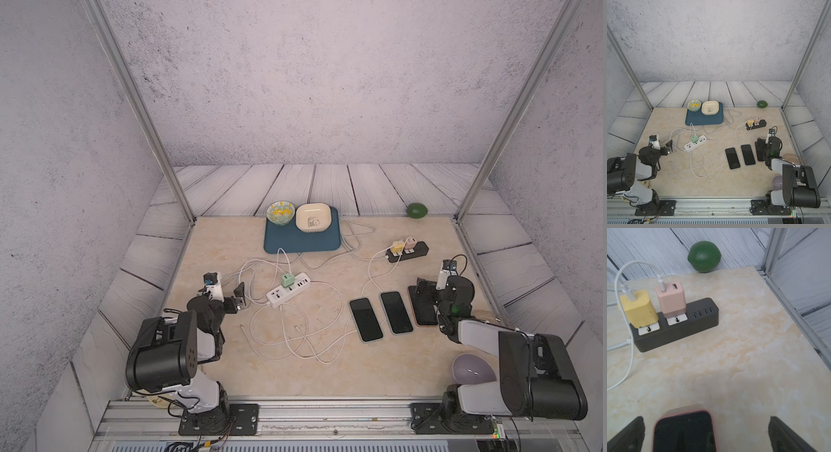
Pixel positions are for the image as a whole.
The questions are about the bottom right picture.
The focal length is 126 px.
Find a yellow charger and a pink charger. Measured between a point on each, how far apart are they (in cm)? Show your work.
Yellow charger: at (638, 309), depth: about 16.7 cm
Pink charger: at (670, 300), depth: about 18.6 cm
Offset across the image: about 4.2 cm
Depth offset = 18.6 - 16.7 = 1.9 cm
Total distance = sqrt(offset across the image^2 + depth offset^2) = sqrt(4.2^2 + 1.9^2) = 4.6 cm
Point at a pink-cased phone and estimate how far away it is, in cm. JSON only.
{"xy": [683, 431], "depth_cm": 14.5}
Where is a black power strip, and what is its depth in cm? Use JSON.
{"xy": [685, 325], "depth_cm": 20.9}
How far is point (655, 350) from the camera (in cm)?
21.4
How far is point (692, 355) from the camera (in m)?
0.21
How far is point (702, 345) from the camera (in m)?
0.22
